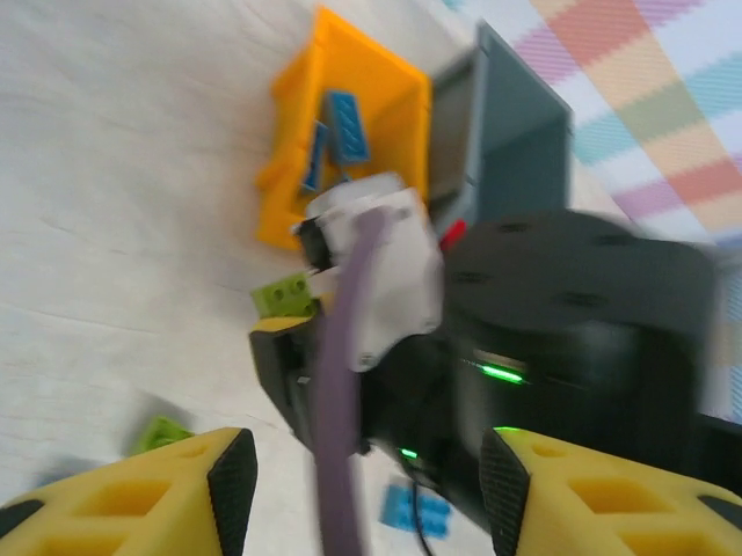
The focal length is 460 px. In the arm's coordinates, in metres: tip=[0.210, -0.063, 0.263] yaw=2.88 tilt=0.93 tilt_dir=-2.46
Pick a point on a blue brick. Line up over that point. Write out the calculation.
Blue brick: at (349, 145)
Spot straight below the gripper: (118, 415)
Error right in the picture ~ 0.157 m
Error up in the picture ~ 0.232 m
Picture right, in the arm's axes = (cos(yaw), sin(yaw)) = (cos(2.88), sin(2.88)) = (-0.966, 0.259)
Picture up, in the arm's axes = (-sin(yaw), cos(yaw)) = (-0.259, -0.966)
Move = error right * picture right + error up * picture up = 0.157 * (-0.966, 0.259) + 0.232 * (-0.259, -0.966) = (-0.212, -0.183) m
Target = tip + move = (0.210, -0.063) + (-0.212, -0.183) = (-0.002, -0.246) m
Distance to move = sqrt((-0.212)**2 + (-0.183)**2) = 0.280 m
Lined up before the move (within 0.02 m)? 0.280 >= 0.02, so no
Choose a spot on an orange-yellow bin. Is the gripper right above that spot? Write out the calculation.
Orange-yellow bin: at (341, 58)
Spot straight below the gripper: (118, 415)
Error right in the picture ~ 0.122 m
Error up in the picture ~ 0.283 m
Picture right, in the arm's axes = (cos(yaw), sin(yaw)) = (cos(2.88), sin(2.88)) = (-0.966, 0.259)
Picture up, in the arm's axes = (-sin(yaw), cos(yaw)) = (-0.259, -0.966)
Move = error right * picture right + error up * picture up = 0.122 * (-0.966, 0.259) + 0.283 * (-0.259, -0.966) = (-0.191, -0.242) m
Target = tip + move = (0.210, -0.063) + (-0.191, -0.242) = (0.019, -0.305) m
Distance to move = sqrt((-0.191)**2 + (-0.242)**2) = 0.308 m
Lined up (within 0.02 m)? 0.308 >= 0.02, so no
